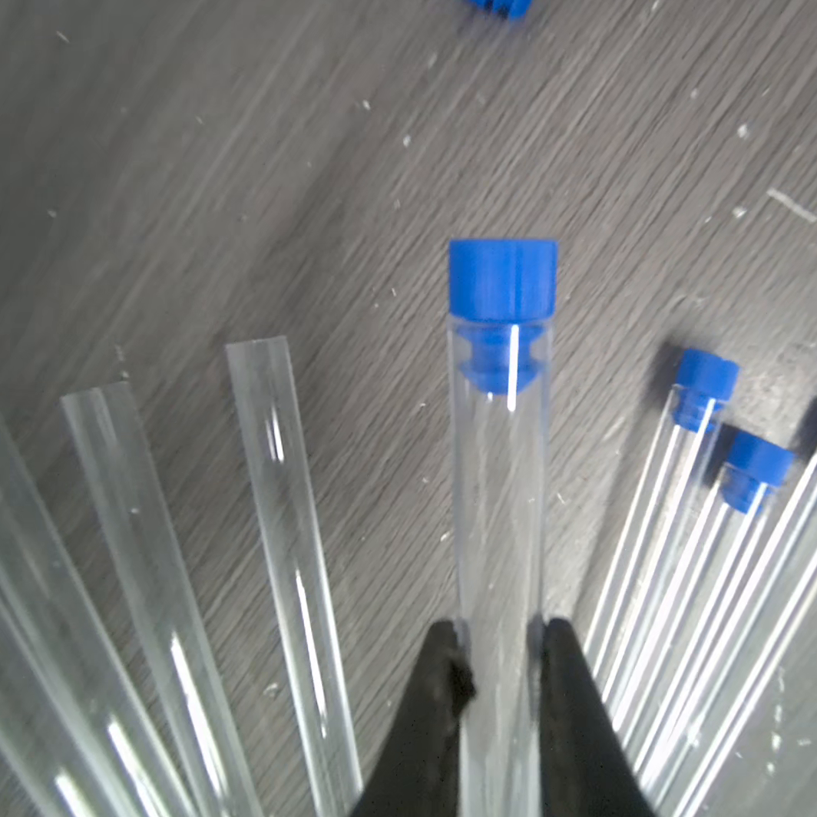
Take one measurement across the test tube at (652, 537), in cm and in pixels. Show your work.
Real size ≈ 1.9 cm
Edge pixels: (622, 527), (681, 548)
Size in the image = √((681 − 622)² + (548 − 527)²) = 63 px
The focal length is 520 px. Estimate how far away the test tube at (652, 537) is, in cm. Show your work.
Depth = focal length × real size / size in the image = 520 × 1.9 / 63 = 15.7 cm
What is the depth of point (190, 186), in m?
0.144
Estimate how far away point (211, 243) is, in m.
0.145
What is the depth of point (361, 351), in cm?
14.9
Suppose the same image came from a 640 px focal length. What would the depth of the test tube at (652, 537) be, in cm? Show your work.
Depth = focal length × real size / size in the image = 640 × 1.9 / 63 = 19.3 cm
